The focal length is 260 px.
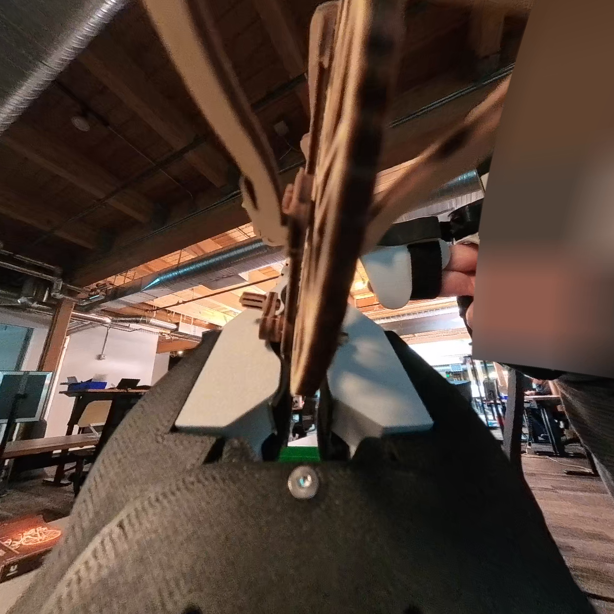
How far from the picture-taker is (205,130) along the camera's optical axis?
2.540 meters

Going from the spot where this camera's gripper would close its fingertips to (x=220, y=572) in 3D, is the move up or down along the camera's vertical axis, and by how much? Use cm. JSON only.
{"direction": "down", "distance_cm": 5.6}

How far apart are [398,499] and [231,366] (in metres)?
0.055

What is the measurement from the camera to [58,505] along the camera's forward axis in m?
2.630

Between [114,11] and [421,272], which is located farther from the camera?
[114,11]

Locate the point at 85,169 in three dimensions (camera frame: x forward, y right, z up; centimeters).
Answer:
(275.0, -236.1, 147.3)

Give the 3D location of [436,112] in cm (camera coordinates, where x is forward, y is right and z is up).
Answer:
(209.4, 105.7, 158.2)

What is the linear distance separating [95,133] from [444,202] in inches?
136.85

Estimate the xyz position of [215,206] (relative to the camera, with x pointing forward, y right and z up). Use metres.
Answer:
(3.065, -1.086, 1.200)

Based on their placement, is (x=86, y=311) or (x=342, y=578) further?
(x=86, y=311)

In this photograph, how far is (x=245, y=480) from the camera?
0.165ft

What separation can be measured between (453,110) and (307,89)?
115.9cm

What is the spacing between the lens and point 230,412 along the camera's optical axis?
6.7cm

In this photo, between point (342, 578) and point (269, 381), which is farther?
point (269, 381)

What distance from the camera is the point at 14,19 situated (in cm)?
136.2

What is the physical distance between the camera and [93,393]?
224.9cm

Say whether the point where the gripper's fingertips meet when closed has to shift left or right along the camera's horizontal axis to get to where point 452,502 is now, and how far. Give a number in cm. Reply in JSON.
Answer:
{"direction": "right", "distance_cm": 2.7}

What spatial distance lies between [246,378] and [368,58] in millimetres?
74

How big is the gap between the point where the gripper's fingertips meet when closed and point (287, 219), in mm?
87

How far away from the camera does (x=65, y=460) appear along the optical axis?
1833mm

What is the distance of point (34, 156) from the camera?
2418mm

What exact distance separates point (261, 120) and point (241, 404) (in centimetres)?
306.0

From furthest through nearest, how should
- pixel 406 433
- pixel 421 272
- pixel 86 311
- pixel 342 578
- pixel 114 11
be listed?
1. pixel 86 311
2. pixel 114 11
3. pixel 421 272
4. pixel 406 433
5. pixel 342 578

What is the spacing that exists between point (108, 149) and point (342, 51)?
3731mm

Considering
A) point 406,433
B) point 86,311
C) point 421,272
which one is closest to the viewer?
point 406,433

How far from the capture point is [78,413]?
2.208 m

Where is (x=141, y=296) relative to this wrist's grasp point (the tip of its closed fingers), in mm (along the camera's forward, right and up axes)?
(4137, -2761, 158)
